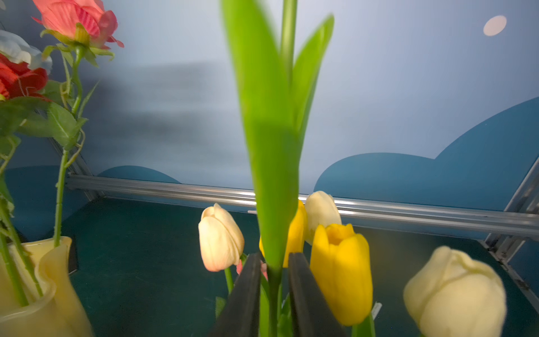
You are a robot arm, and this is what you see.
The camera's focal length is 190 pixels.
Looking from the camera, should the label 'the cream tulip at x=219, y=233 is on the left of the white tulip at x=455, y=291' be rejected?
(A) no (B) yes
Answer:
(A) no
Splitting the picture with one vertical line so the cream tulip at x=219, y=233 and the short yellow tulip at x=339, y=255 land on different sides, which side gets the cream tulip at x=219, y=233: left or right?
(A) left (B) right
Answer:
(A) left
Suppose a person claims the cream tulip at x=219, y=233 is farther from the lens than the short yellow tulip at x=339, y=255. Is that person wrong or right?
(A) right (B) wrong
Answer:
(A) right
Moving from the short yellow tulip at x=339, y=255 to the white tulip at x=455, y=291, does the horizontal pixel coordinate increase?
(A) yes (B) no
Answer:
(A) yes
